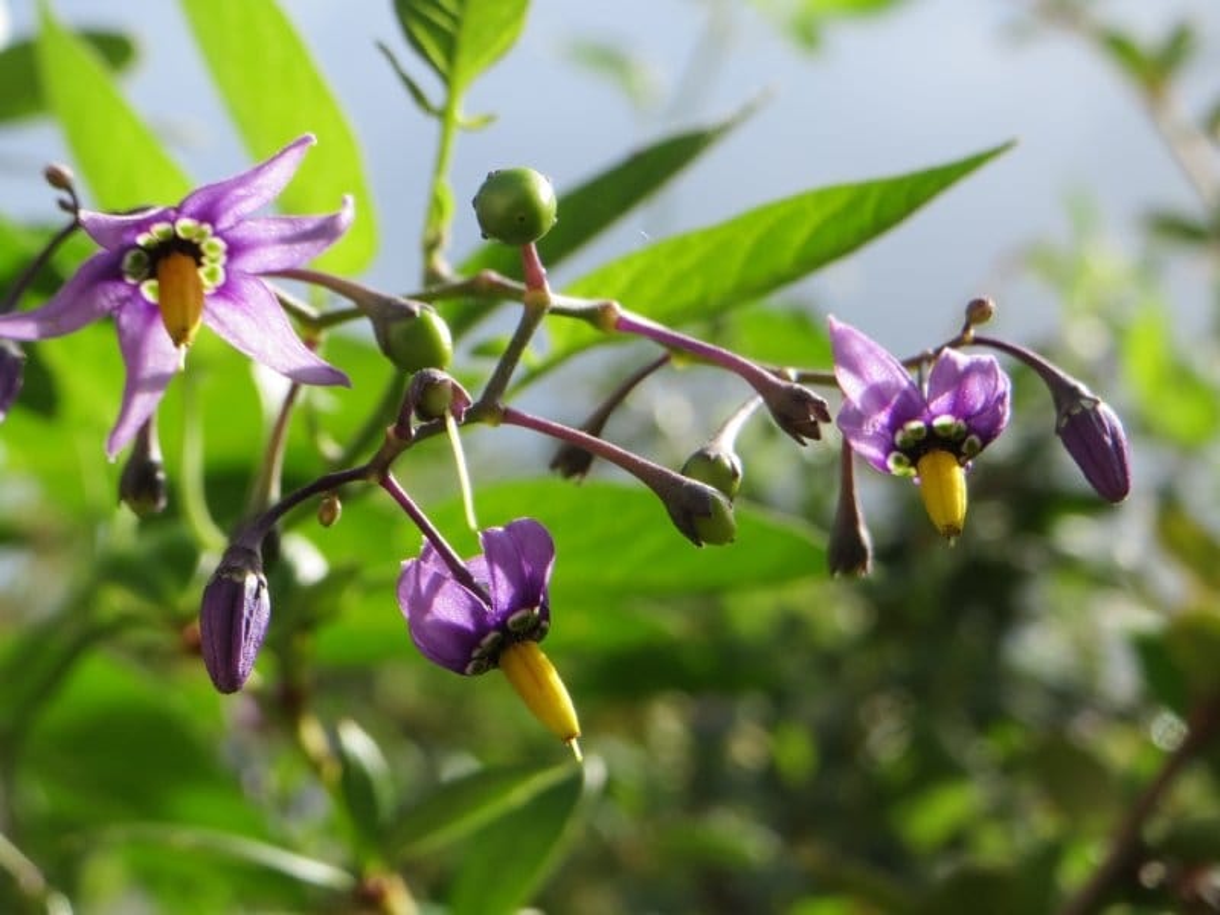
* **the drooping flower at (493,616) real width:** 0.3 inches
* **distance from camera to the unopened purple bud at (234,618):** 5.5 inches
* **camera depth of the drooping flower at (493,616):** 5.5 inches
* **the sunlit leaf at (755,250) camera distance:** 6.6 inches
